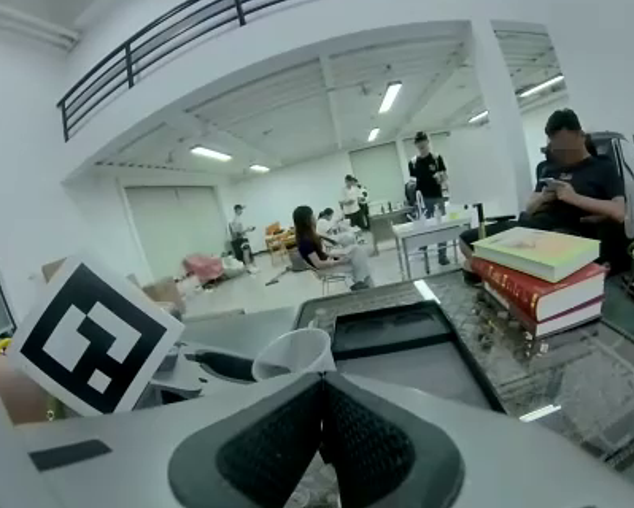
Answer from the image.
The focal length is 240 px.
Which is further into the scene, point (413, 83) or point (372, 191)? Point (372, 191).
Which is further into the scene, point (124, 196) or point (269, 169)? Point (269, 169).
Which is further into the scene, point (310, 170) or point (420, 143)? Point (310, 170).
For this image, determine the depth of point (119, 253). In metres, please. Roughly 3.30 m.
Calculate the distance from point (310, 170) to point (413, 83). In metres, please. Roughly 2.80 m.
